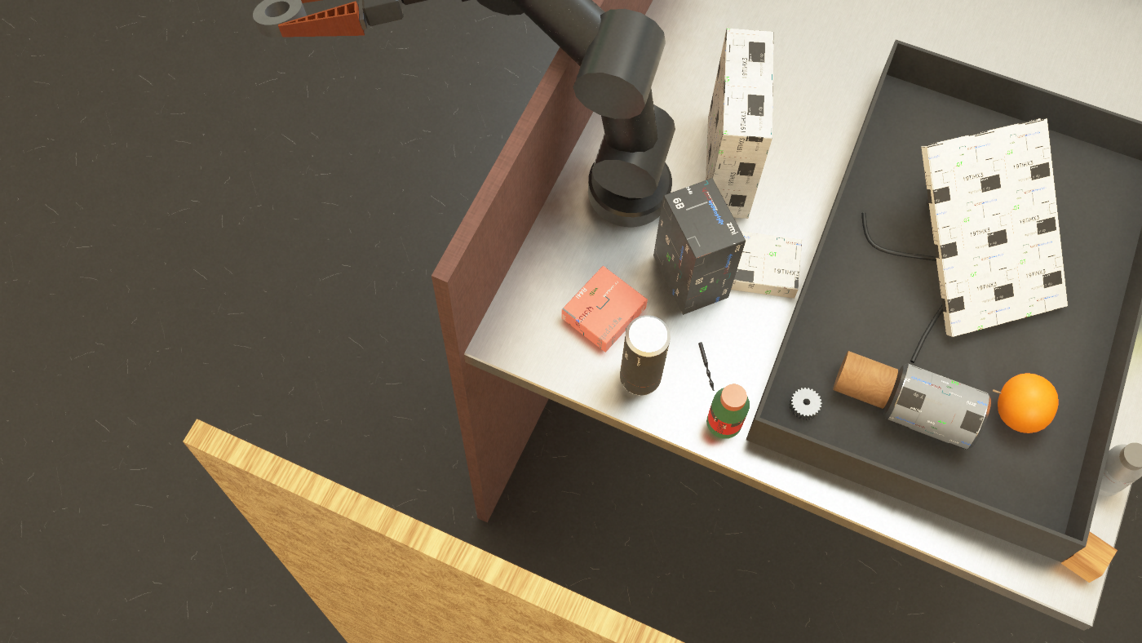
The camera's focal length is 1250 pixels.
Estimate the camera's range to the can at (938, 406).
roughly 1.50 m
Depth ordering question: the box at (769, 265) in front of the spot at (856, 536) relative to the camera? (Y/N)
Y
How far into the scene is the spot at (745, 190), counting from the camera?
roughly 1.61 m
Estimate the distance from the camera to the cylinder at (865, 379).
roughly 1.53 m
